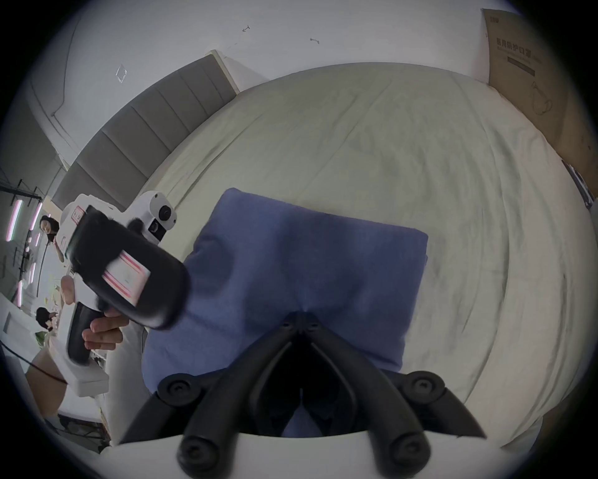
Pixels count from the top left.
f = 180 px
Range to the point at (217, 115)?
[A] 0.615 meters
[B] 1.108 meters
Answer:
A
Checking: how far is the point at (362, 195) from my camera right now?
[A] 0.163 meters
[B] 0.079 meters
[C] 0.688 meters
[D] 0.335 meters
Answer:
A
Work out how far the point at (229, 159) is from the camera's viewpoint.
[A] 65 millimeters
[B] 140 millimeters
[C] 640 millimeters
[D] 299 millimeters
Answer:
D
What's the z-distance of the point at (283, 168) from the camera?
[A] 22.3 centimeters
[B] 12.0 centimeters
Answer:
A
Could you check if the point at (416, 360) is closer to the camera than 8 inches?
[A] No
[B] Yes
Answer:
B
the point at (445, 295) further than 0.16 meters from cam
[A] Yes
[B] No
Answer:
B
